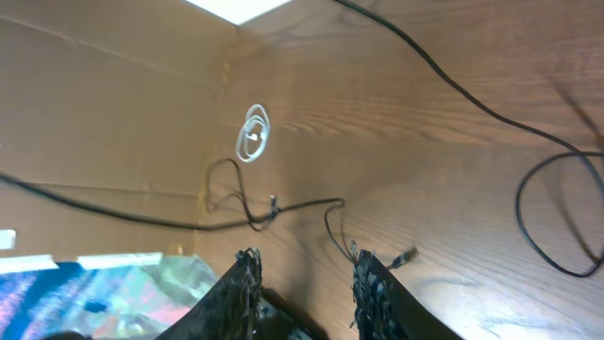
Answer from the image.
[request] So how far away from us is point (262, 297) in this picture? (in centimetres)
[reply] The camera is 69.7 centimetres from point (262, 297).
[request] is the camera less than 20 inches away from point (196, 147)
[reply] No
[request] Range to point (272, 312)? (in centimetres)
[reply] Approximately 64.8 centimetres.
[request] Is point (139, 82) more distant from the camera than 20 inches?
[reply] Yes
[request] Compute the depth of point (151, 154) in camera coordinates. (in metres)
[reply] Estimated at 0.951 metres.
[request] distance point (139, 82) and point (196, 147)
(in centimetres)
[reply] 26.0 centimetres or so.
